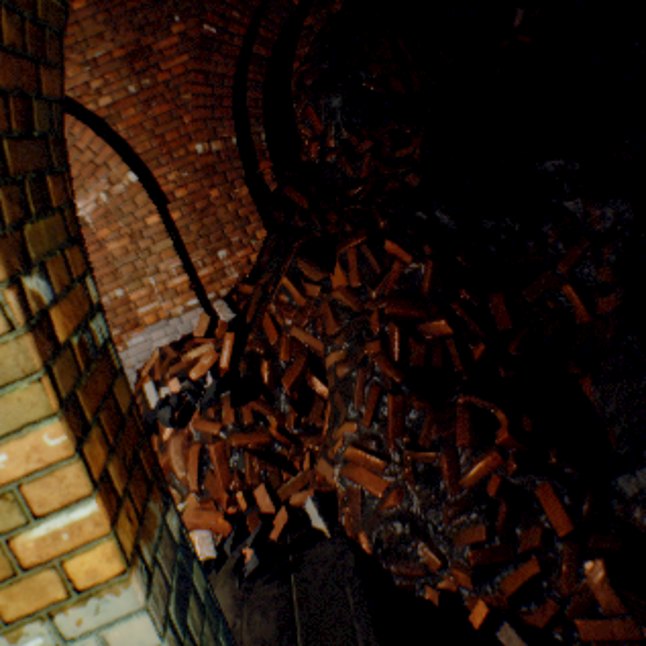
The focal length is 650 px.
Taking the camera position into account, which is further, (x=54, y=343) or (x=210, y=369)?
(x=210, y=369)

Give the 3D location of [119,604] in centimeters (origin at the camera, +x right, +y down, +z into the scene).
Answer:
(-42, 56, 146)

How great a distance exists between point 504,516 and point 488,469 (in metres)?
0.26

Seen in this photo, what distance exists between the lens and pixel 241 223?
634cm

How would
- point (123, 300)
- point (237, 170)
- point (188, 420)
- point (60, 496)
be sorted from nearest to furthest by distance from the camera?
point (60, 496) → point (188, 420) → point (237, 170) → point (123, 300)

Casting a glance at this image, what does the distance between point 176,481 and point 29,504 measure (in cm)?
432

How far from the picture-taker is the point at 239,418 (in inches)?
221

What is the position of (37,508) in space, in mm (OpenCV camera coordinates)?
(-568, 352, 1362)

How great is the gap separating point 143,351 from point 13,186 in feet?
19.5

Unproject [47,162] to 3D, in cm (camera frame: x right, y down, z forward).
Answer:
(-68, -40, 153)

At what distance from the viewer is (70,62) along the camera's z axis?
5.79 metres

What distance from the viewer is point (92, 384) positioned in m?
1.54

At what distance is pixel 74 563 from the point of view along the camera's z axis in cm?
141

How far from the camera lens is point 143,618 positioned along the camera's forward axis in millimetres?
1480

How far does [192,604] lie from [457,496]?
256 cm

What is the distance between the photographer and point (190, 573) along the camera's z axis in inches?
72.7

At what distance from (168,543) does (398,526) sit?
9.04 feet

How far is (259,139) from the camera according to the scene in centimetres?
625

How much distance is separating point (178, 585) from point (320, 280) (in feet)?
12.2

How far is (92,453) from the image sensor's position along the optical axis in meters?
1.43

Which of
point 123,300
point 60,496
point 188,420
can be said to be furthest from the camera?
point 123,300

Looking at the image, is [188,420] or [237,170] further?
[237,170]

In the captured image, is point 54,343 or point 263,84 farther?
point 263,84
